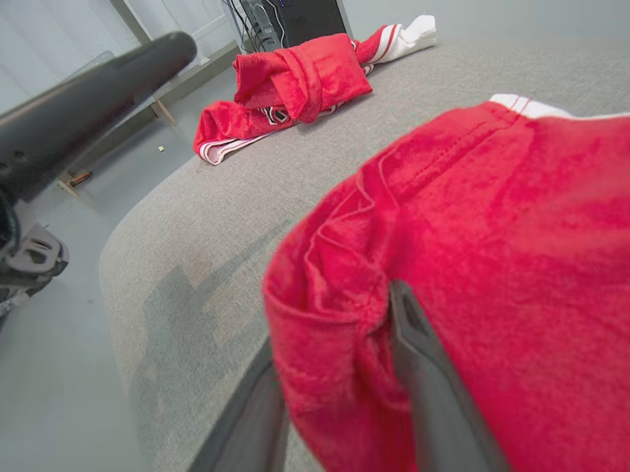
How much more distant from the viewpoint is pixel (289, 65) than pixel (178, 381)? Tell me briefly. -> Subtracting the depth of pixel (178, 381) from that of pixel (289, 65) gives 12.9 centimeters.
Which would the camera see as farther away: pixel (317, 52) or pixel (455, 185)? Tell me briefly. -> Seen from the camera, of pixel (317, 52) and pixel (455, 185) the further one is pixel (317, 52).
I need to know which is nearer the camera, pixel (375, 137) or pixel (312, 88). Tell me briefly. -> Between pixel (375, 137) and pixel (312, 88), the lens is nearest to pixel (375, 137).
